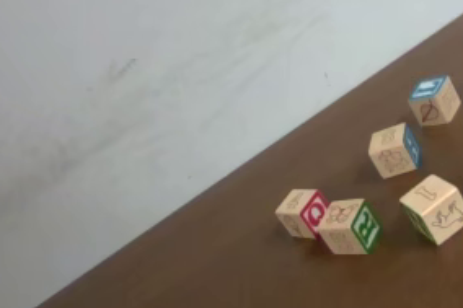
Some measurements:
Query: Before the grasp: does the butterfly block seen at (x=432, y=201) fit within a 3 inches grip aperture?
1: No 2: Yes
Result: 2
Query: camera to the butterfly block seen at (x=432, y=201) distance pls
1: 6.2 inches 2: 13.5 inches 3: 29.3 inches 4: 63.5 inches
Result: 2
